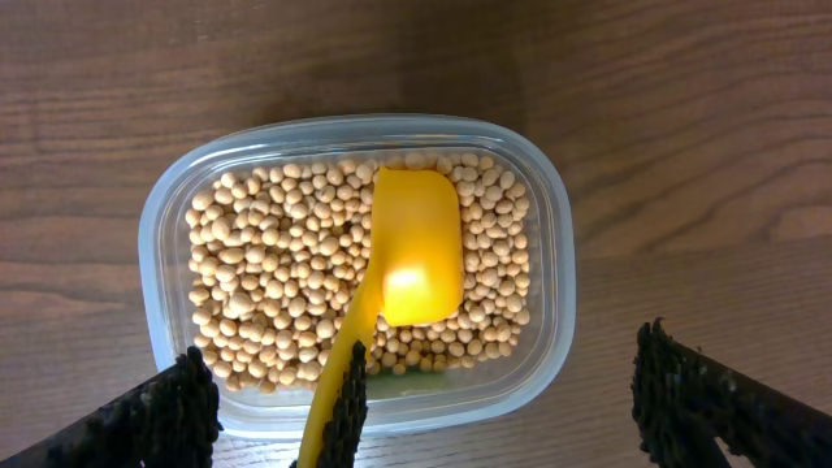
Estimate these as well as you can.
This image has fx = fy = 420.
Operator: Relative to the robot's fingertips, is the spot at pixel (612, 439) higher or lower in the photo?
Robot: lower
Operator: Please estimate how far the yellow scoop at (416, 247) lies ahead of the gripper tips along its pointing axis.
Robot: ~6.3 centimeters
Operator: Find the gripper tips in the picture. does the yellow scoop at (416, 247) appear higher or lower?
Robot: higher
